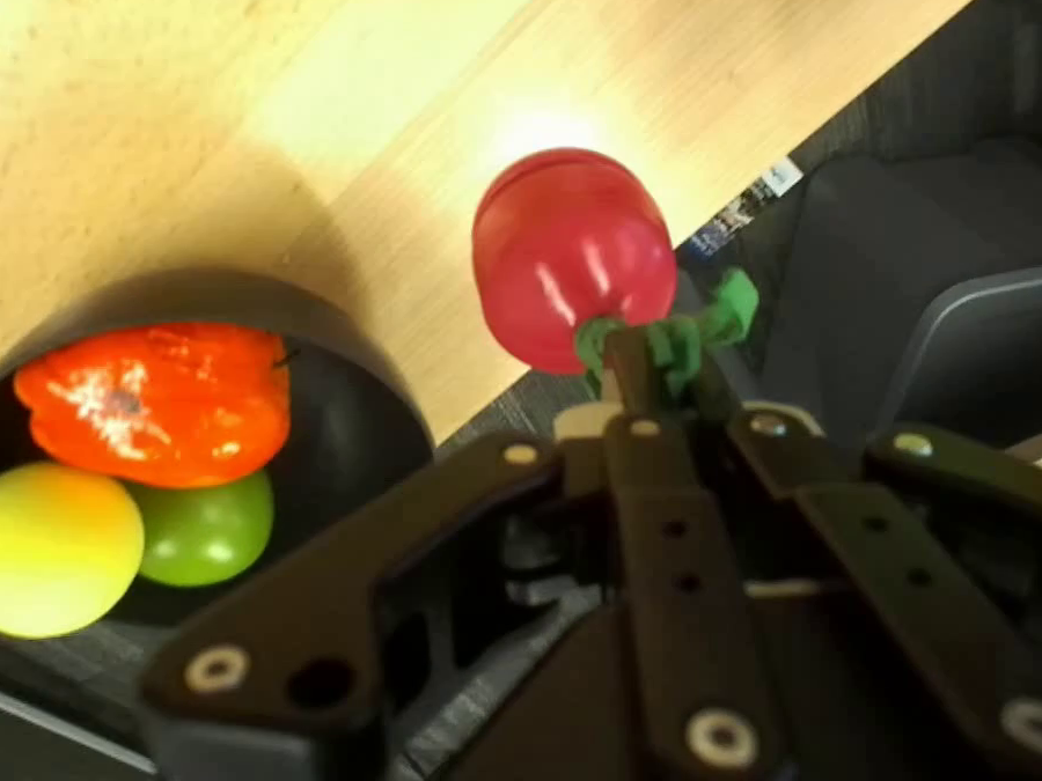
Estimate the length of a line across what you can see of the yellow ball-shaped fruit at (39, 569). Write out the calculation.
Actual size ≈ 5.8 cm
Edge pixels: (23, 637), (66, 466)
Size in pixels = sqrt((66 - 23)^2 + (637 - 466)^2) = 176 px
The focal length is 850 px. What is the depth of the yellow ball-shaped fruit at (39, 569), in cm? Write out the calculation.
Distance from the camera = focal length * actual size / size in pixels = 850 * 5.8 / 176 = 28.0 cm
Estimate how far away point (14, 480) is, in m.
0.286
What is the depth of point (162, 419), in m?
0.280
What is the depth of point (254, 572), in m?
0.378
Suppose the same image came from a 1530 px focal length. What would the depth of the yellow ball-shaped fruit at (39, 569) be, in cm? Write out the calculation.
Distance from the camera = focal length * actual size / size in pixels = 1530 * 5.8 / 176 = 50.4 cm
